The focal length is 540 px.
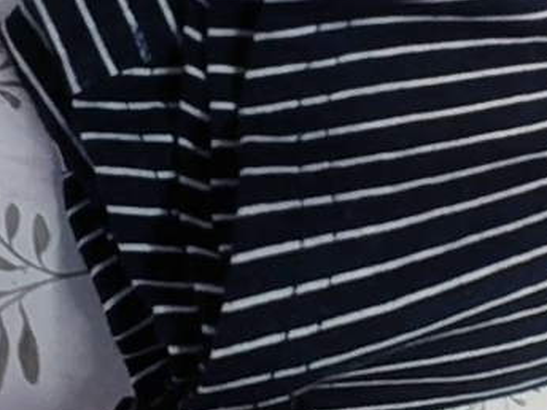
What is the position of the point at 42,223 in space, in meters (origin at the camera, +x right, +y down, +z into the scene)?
(-0.044, 0.004, 0.097)

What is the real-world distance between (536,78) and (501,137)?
0.77 inches

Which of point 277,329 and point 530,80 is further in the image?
point 530,80

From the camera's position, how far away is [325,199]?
102mm

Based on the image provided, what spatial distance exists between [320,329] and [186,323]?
0.024m

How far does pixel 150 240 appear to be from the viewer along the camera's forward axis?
0.096 metres

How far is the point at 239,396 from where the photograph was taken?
3.67 inches

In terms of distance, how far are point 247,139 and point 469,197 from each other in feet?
0.160

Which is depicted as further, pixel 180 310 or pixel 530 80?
pixel 530 80

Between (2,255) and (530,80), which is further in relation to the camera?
(530,80)

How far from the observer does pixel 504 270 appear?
0.110 metres

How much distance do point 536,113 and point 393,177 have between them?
4.2cm

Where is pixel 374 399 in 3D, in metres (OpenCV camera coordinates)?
(0.021, 0.040, 0.106)

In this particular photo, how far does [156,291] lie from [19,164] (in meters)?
0.036

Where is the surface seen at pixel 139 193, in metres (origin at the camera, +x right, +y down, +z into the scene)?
(-0.024, -0.002, 0.096)

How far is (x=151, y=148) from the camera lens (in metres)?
0.097

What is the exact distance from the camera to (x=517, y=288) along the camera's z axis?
0.111 meters

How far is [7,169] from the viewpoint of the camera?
9.6 cm

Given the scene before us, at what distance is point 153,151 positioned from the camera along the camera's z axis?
9.7 centimetres

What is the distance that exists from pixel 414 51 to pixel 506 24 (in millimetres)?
29

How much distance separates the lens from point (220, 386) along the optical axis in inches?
3.63
